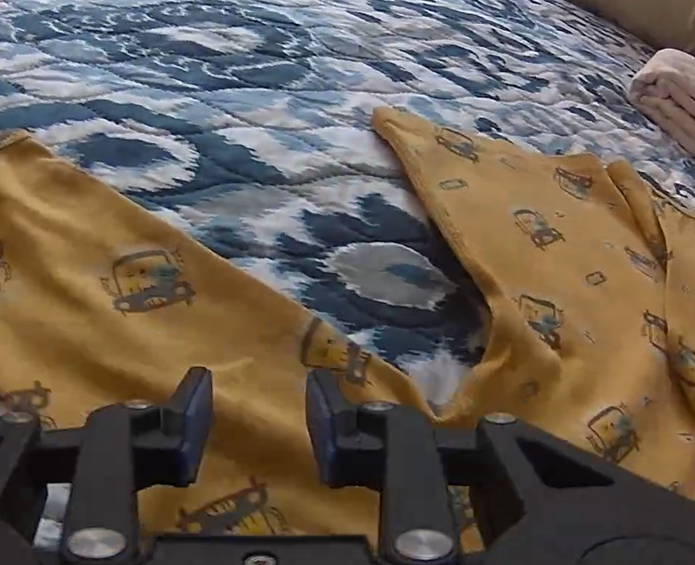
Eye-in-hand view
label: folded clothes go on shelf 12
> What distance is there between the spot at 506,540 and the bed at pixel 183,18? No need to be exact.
39 cm
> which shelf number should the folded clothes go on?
shelf 12
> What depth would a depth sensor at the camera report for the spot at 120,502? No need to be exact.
7 cm
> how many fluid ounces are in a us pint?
16 fluid ounces
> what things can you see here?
a mustard yellow garment with little vehicle prints, a blue and white patterned quilt, a pale rolled or folded fabric item and a black gripper.
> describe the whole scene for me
a black two-jawed gripper is reaching over a yellow printed piece of clothing spread out on a quilted cover. the cover has a bold blue, white and grey pattern, and a pale bundle of fabric sits off to the right near the back.
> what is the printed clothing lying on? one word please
quilt
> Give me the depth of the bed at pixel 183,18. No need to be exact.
35 cm
